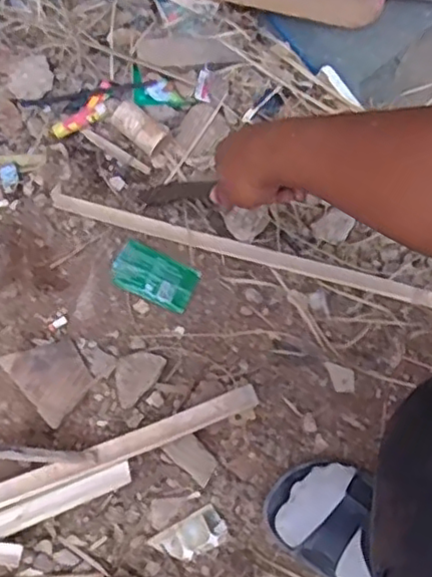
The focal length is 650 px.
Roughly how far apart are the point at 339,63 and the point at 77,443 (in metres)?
0.568

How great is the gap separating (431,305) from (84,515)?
44.9cm

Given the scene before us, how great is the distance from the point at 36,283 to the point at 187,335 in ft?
0.616

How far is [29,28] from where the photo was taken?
842mm

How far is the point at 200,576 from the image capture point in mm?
660

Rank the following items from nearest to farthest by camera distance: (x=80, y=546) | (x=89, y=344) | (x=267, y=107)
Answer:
(x=80, y=546) < (x=89, y=344) < (x=267, y=107)

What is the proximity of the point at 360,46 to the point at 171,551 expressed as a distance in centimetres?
62.2

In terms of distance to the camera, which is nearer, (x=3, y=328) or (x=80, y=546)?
(x=80, y=546)

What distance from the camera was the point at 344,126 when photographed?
0.439 m

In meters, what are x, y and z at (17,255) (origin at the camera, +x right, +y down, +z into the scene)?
(-0.239, -0.041, 0.776)

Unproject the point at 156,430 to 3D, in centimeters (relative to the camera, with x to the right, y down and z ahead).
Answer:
(-5.9, 14.0, 66.7)

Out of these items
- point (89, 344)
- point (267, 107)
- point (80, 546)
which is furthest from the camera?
point (267, 107)

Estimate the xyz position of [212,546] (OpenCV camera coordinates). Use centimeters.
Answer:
(-0.3, 24.9, 66.7)

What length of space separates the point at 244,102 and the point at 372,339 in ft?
1.134

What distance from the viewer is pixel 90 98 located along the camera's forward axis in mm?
825

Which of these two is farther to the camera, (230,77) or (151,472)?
(230,77)

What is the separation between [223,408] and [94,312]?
186mm

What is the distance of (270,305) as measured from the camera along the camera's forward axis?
2.544 ft

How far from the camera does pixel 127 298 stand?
75.9 centimetres

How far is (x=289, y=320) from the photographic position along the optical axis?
77.0cm

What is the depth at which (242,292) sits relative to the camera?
779 millimetres

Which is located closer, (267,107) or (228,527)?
(228,527)

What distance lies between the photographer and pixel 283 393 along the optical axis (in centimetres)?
74.2
